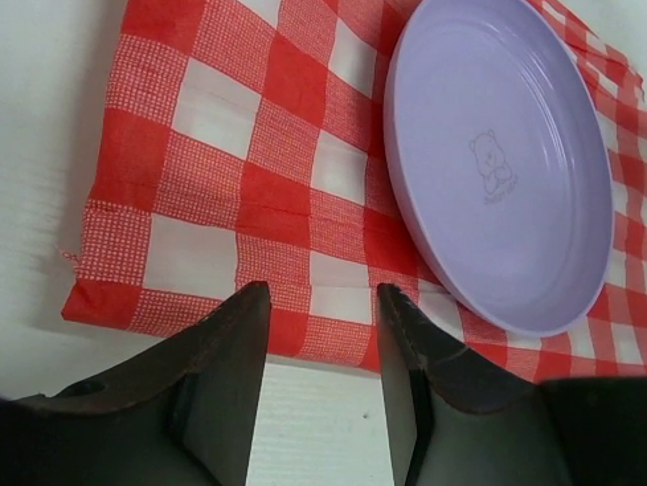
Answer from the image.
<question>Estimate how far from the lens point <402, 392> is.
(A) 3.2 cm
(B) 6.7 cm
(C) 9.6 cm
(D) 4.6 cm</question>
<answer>(C) 9.6 cm</answer>
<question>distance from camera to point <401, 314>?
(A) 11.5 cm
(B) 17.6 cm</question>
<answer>(A) 11.5 cm</answer>
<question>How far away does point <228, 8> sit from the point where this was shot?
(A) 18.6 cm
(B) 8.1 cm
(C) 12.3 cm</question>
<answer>(A) 18.6 cm</answer>
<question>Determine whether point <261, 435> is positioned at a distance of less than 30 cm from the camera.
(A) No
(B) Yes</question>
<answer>(B) Yes</answer>
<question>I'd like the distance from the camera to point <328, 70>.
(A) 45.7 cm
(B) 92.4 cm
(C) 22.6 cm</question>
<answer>(C) 22.6 cm</answer>
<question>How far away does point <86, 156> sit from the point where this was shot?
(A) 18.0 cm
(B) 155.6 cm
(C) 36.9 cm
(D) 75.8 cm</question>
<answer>(A) 18.0 cm</answer>
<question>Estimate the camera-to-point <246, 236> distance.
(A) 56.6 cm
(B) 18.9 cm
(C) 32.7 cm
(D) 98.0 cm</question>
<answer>(B) 18.9 cm</answer>
